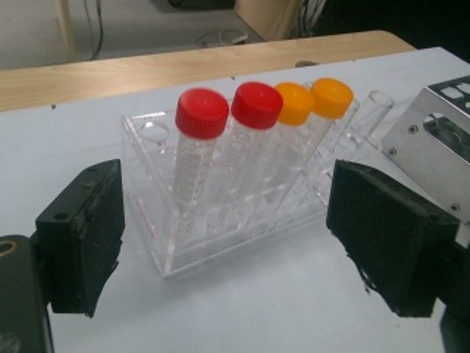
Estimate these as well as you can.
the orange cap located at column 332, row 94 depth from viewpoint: 15.3 centimeters
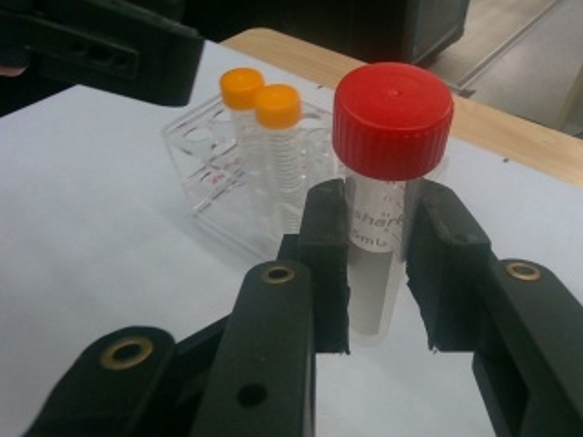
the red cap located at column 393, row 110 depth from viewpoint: 6.3 centimeters
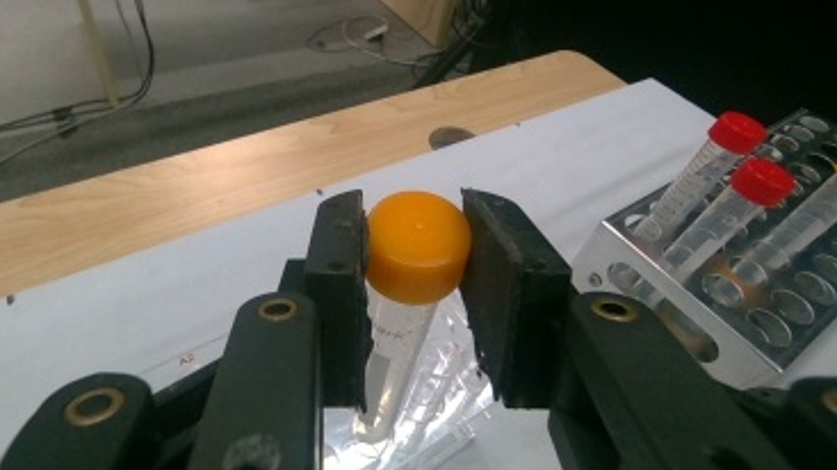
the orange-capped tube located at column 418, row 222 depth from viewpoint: 9.5 centimeters
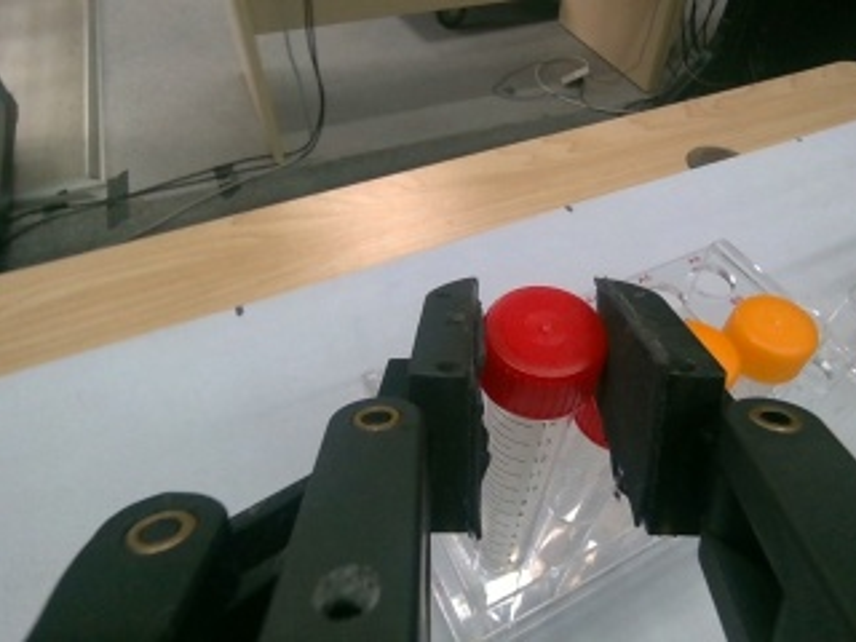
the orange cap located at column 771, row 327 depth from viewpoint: 13.9 centimeters
